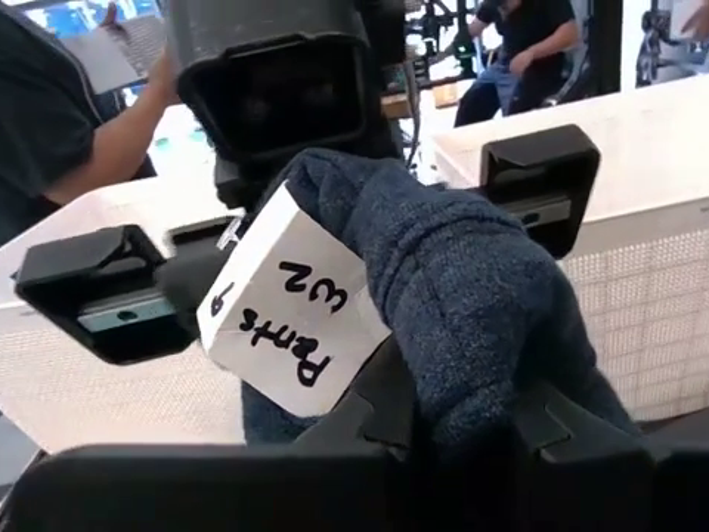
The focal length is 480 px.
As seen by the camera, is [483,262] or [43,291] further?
[43,291]

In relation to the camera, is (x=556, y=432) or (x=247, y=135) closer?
(x=556, y=432)

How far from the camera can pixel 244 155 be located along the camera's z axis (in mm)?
154

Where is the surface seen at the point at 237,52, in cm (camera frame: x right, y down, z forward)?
(-2.9, -5.4, 12.3)

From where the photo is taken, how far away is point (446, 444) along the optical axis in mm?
71

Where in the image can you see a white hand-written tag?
(288, 316)

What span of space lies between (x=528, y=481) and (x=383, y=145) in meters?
0.128

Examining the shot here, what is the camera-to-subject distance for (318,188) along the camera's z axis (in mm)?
111

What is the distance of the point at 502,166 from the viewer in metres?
0.144

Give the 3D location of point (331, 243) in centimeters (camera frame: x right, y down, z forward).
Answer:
(-0.5, -0.5, 11.2)

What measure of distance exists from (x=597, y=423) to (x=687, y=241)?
273 millimetres

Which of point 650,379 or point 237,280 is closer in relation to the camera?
point 237,280

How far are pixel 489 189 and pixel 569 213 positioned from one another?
2.8cm

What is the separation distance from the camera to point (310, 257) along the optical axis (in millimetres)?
114

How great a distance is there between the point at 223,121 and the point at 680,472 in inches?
5.45

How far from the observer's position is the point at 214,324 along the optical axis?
0.121m

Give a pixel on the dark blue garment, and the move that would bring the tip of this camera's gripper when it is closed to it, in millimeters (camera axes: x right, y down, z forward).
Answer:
[473,399], offset (-2, 0, -38)

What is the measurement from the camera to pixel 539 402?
68 mm

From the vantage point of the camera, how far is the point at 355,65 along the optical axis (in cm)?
13.8
